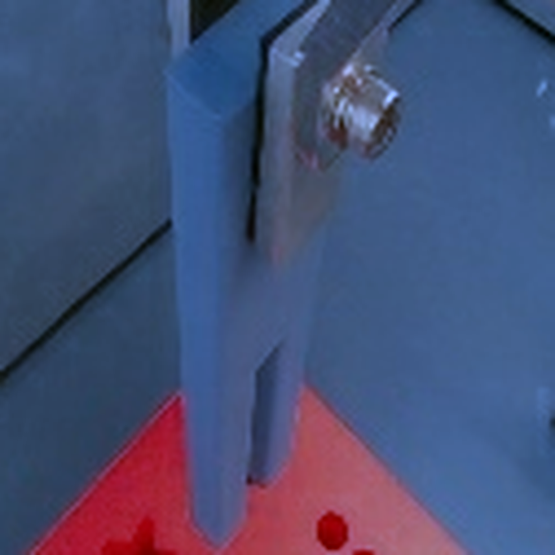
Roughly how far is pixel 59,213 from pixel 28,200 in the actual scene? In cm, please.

approx 2.1 centimetres

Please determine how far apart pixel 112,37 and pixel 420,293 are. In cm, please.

That's roughly 23.3 centimetres.

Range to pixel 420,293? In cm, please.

It's roughly 46.8 centimetres from the lens.

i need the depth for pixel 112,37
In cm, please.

Around 42.3 centimetres.

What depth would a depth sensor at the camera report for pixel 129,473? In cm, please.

That's 34.3 centimetres.

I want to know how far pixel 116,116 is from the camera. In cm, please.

About 43.8 centimetres.

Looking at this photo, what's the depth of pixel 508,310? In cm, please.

Its depth is about 46.4 centimetres.

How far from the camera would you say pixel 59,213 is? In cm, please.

Its depth is about 42.5 centimetres.

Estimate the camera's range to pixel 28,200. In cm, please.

The camera is 41.0 centimetres from pixel 28,200.

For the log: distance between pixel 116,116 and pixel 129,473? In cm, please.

roughly 18.1 centimetres

